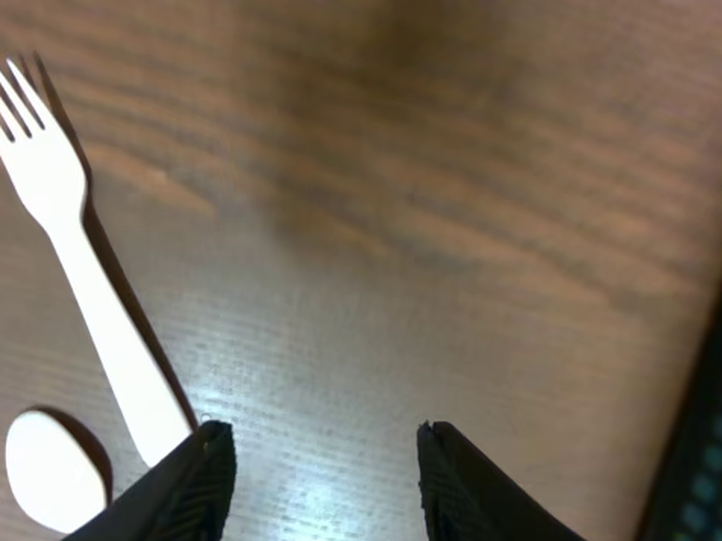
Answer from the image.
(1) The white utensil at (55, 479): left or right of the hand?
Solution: left
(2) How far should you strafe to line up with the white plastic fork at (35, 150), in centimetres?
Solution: left by 10.4cm
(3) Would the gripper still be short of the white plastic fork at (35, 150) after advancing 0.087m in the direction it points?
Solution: yes
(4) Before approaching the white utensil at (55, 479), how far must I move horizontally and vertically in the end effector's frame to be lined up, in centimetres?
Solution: left by 10.7cm, then down by 9.0cm
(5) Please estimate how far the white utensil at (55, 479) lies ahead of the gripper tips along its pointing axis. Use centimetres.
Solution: 7.0cm
